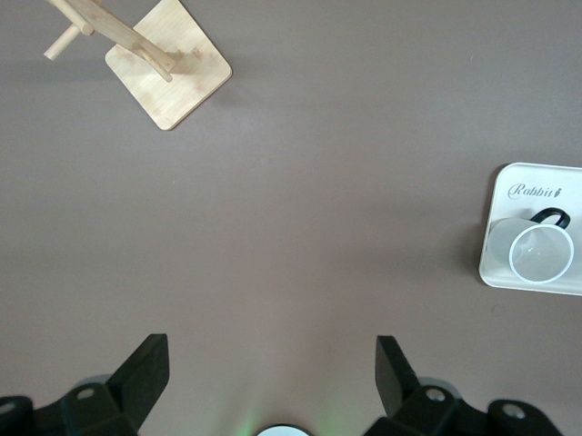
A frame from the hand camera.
Depth reading at the cup near column 542, row 252 (cm)? Round it. Reply in plain English.
Answer:
Somewhere near 58 cm.
Give an estimate of the distance between the cup near column 542, row 252 and the spot at column 316, row 94. Measure in cm. Round it. Reply in plain English.
Answer:
approx 46 cm
Is it more than 31 cm from the camera to the spot at column 380, row 245? Reply YES or NO.
Answer:
YES.
